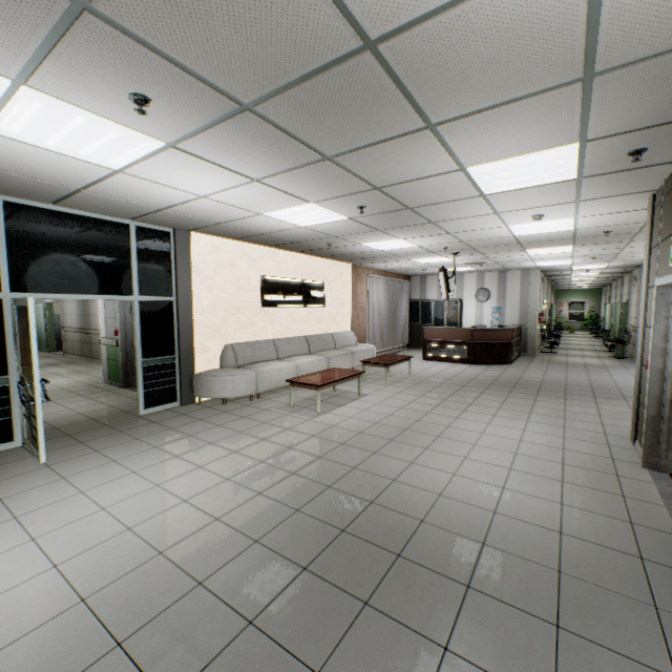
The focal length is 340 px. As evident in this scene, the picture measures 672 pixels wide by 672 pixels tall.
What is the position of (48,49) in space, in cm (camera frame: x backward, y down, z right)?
(-189, -161, -161)

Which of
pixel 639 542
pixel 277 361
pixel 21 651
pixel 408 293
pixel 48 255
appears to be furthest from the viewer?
pixel 408 293

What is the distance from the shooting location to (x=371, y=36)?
178cm

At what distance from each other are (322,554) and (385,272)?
1165 cm

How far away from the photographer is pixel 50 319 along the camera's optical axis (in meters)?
13.9

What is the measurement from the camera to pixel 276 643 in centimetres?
187

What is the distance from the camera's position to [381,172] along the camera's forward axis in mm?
3578

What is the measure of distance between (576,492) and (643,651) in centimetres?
174

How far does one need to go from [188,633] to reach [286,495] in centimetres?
147

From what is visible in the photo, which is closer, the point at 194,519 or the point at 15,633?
the point at 15,633

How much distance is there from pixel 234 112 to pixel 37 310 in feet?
54.1

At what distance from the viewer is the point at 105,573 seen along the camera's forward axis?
2.36m

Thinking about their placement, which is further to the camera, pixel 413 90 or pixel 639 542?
pixel 639 542

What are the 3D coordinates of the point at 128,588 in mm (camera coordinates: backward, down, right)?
(-2234, 1679, -1379)

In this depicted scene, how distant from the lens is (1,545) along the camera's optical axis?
264 centimetres

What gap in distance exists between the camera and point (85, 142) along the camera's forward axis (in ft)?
9.57

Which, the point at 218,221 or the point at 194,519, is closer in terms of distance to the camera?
the point at 194,519

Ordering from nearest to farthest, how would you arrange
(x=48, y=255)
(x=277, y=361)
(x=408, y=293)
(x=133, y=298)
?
1. (x=48, y=255)
2. (x=133, y=298)
3. (x=277, y=361)
4. (x=408, y=293)

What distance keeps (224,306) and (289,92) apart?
5338 mm

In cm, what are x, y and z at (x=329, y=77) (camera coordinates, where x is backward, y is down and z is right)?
(-209, -161, -4)

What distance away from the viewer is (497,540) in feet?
8.84

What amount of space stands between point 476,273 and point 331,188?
11341 mm

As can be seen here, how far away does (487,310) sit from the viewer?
44.7ft
